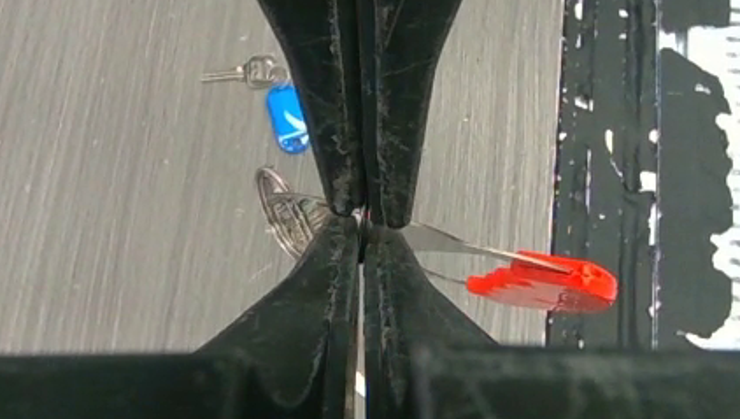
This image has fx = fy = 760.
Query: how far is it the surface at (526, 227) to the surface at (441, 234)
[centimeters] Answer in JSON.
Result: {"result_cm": 5.8}
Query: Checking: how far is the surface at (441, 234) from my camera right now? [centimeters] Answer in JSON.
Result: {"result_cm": 44.3}
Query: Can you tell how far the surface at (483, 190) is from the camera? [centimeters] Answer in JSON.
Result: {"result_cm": 47.2}
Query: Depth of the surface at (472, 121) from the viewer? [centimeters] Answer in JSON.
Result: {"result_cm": 48.2}
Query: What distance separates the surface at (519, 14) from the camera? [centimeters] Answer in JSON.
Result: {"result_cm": 49.4}
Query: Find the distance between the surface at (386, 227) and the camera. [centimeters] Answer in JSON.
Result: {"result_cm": 13.2}
